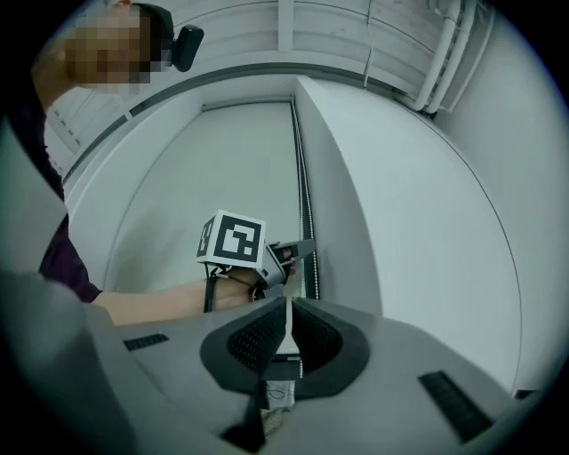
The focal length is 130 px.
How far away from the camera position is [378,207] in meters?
0.134

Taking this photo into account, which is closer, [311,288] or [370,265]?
[370,265]

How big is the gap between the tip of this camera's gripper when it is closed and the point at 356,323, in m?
0.067

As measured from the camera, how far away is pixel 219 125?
0.649m

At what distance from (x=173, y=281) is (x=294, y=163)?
0.573 m

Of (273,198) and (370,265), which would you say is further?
(273,198)

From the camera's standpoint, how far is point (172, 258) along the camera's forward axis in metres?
0.336

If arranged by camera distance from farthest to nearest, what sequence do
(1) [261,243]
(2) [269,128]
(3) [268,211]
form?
(2) [269,128], (3) [268,211], (1) [261,243]

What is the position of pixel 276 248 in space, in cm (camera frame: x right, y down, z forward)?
(-1.3, 3.3, 20.1)

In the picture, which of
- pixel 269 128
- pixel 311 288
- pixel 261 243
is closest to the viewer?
pixel 261 243

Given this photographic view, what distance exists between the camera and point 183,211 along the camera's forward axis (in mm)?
401

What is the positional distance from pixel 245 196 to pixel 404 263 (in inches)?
16.84

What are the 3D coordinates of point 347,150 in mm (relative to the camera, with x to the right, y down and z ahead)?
(95, -117, 180)

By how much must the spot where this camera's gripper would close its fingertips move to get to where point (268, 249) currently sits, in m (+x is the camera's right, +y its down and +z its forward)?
(-0.013, -0.025, 0.061)

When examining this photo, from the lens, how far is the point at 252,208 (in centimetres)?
40.9

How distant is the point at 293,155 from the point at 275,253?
46.3cm

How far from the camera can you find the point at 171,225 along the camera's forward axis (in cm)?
37.8

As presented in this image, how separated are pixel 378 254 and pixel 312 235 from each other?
24.6 centimetres

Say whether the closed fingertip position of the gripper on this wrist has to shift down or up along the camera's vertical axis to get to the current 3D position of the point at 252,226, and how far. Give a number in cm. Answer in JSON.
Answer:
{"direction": "up", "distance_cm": 5.4}

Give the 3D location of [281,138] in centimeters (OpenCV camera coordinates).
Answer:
(-1.7, -42.3, 57.3)

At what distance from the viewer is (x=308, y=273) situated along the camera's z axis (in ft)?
1.035

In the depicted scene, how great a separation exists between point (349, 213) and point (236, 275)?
0.550 feet

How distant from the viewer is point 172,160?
52.0 centimetres

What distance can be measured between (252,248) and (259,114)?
0.942 meters

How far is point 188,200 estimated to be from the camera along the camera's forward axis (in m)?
0.419

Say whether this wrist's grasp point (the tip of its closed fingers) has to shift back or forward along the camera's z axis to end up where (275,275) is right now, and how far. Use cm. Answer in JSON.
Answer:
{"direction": "forward", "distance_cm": 5.7}

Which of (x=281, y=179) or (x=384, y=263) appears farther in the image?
(x=281, y=179)
